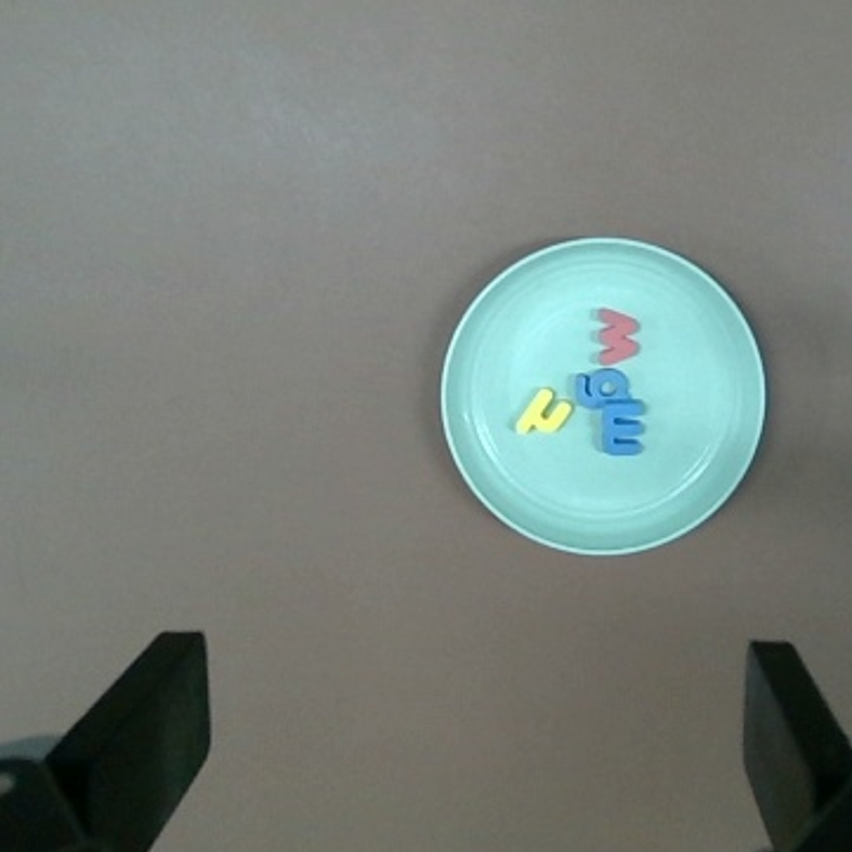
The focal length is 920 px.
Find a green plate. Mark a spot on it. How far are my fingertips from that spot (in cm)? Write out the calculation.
Where the fingertips would meet: pixel (478, 686), depth ≈ 16.4 cm
Green plate: pixel (558, 485), depth ≈ 59.6 cm
Ahead = object depth - fingertip depth = 59.6 - 16.4 = 43.2 cm
Right of the fingertips ≈ 2.5 cm
Down from the fingertips ≈ 3.2 cm
Total distance = √(ahead² + right² + down²) = √(43.2² + 2.5² + 3.2²) = 43.4 cm
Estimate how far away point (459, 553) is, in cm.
60.9
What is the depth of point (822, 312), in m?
0.582
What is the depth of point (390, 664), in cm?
62.0
